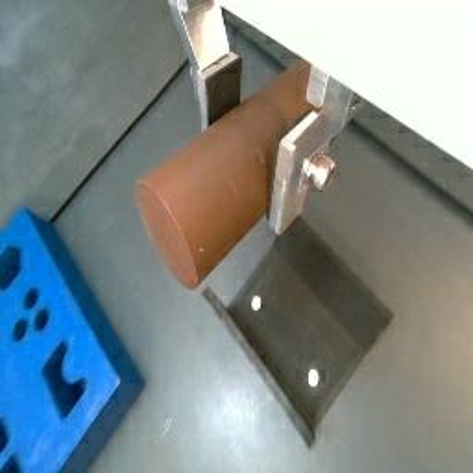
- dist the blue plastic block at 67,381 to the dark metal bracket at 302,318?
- 9.3 inches
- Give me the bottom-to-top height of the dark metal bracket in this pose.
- 2.5 inches
